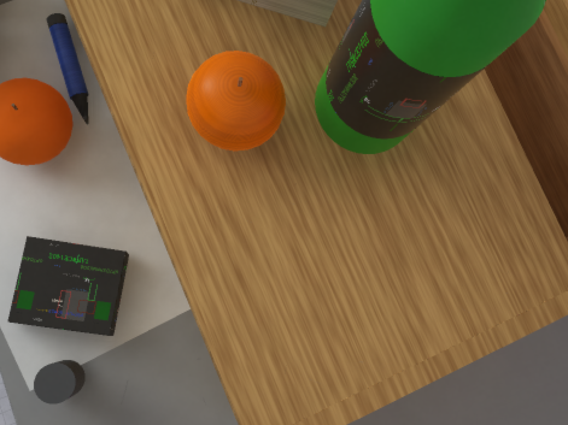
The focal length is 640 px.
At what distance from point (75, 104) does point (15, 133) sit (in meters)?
0.081

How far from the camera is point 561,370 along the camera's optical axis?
64.1 centimetres

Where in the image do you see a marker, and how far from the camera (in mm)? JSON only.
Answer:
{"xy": [69, 63], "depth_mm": 606}

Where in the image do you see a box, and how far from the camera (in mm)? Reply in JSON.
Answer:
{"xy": [69, 287], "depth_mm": 561}

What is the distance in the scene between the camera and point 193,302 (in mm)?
431

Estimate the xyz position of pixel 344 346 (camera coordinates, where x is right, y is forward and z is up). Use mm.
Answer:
(42, 440, -92)

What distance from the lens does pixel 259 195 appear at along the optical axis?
450 millimetres

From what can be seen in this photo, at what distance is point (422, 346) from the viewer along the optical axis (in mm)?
448

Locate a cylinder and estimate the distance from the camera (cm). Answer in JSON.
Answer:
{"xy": [59, 381], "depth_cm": 52.7}

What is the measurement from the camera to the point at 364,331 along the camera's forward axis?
17.49 inches

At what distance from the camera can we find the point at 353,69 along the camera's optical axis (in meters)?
0.367

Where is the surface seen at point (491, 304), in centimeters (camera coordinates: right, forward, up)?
(15.0, 46.1, -6.6)

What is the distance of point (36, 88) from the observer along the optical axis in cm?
55.1

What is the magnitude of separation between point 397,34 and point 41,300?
15.66 inches

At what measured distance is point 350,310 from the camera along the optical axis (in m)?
0.445
